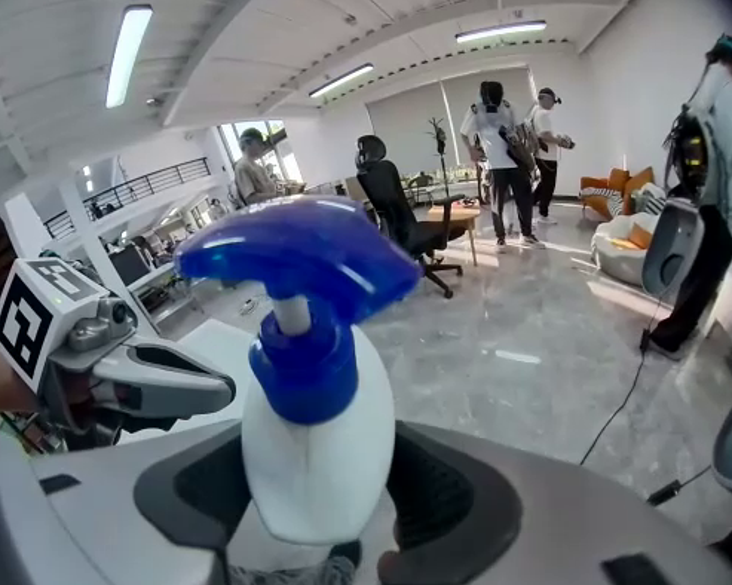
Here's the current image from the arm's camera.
How far away does the spot at pixel <407, 122> sit from the point where this was shot?
Options: 36 feet | 23 feet | 14 feet
Answer:
14 feet
What is the true 3D distance from the spot at pixel <447, 370> to the white bottle at <309, 431>?
Options: 1 foot | 4 feet | 2 feet | 3 feet
Answer:
4 feet
What is the distance between the camera and the spot at pixel <471, 131>?
Options: 6 feet | 13 feet
Answer:
6 feet
distance from camera to the spot at pixel <453, 260>?
Options: 4 feet | 7 feet
Answer:
7 feet
Which is further into the scene, the spot at pixel <447, 370> or the white bottle at <309, 431>?
Options: the spot at pixel <447, 370> | the white bottle at <309, 431>
Answer:
the spot at pixel <447, 370>
